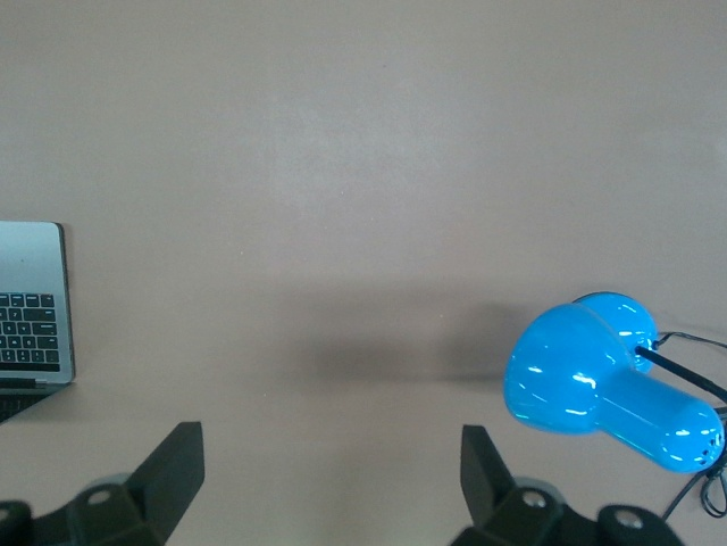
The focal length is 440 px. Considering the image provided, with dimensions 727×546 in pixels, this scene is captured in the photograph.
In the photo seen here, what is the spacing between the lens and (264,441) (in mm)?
600

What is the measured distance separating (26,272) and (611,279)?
2.467ft

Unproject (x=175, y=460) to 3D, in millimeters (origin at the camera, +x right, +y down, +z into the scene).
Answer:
(-55, 54, 126)

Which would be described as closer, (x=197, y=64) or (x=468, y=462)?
(x=468, y=462)

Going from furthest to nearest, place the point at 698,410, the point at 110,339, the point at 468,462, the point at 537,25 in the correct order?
the point at 110,339
the point at 537,25
the point at 698,410
the point at 468,462

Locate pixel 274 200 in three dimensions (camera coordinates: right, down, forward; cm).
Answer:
(-11.5, -9.3, 55.1)

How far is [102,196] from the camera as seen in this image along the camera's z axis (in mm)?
548

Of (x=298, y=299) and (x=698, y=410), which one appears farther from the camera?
(x=298, y=299)

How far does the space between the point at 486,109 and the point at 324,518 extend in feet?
1.935

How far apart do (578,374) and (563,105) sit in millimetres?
354

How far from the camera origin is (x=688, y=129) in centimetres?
54.2

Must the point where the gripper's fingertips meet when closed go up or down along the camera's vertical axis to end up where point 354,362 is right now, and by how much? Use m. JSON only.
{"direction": "down", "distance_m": 0.056}

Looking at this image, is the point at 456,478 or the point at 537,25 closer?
the point at 537,25

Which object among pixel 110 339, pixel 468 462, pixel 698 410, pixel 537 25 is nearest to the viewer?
pixel 468 462

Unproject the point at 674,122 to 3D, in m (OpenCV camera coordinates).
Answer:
(0.382, -0.189, 0.540)

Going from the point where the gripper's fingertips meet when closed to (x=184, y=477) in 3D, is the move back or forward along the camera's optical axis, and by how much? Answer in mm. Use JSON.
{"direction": "back", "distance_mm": 29}

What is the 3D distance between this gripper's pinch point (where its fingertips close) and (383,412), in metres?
0.451

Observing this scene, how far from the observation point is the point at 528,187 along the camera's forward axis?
55.1 centimetres

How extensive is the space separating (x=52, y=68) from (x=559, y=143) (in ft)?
2.047

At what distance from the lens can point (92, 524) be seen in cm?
9.4

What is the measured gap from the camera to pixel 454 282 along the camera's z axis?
1.866ft

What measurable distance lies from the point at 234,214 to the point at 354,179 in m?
0.158

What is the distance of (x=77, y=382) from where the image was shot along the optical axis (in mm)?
585

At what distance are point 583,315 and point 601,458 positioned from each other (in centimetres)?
35.6

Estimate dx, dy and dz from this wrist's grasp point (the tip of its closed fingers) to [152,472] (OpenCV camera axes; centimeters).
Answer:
(-4.6, -0.8, -4.9)

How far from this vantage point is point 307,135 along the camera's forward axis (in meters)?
0.539

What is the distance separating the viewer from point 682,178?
551 millimetres
